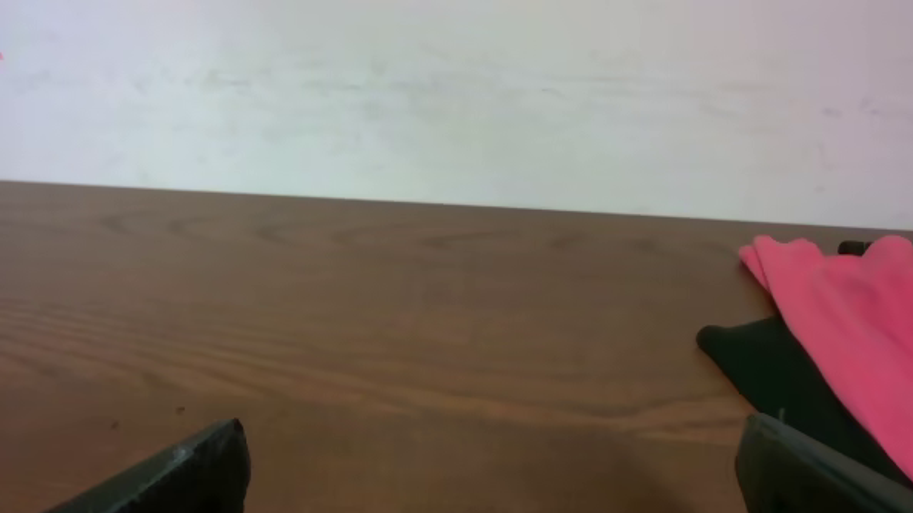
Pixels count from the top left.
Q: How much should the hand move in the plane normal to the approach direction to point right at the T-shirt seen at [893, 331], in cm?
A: The sideways and vertical offset from the gripper's axis to the T-shirt seen at [893, 331] is 30.0 centimetres right and 12.0 centimetres down.
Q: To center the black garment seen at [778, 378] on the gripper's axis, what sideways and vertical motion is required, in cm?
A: The gripper should go 20.3 centimetres right and 14.0 centimetres down.
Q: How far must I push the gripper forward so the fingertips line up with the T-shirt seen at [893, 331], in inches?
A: Close to 9.8 inches.
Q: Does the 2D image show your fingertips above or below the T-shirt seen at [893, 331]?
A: The fingertips appear below the T-shirt seen at [893, 331] in the 2D image.
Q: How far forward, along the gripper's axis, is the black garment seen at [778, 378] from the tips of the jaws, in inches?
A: Roughly 8.6 inches.
